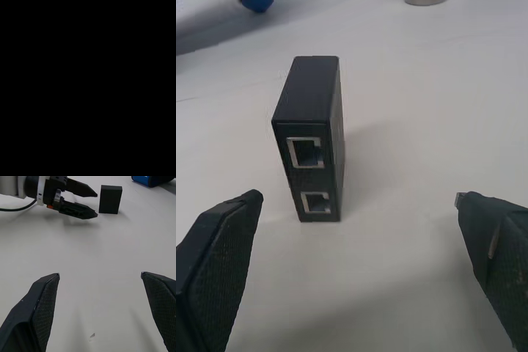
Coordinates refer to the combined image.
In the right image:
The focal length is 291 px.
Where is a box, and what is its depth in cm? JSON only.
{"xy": [314, 133], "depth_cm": 9.2}
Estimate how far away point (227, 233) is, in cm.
7.1
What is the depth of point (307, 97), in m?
0.099
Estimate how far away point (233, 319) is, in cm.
7.4
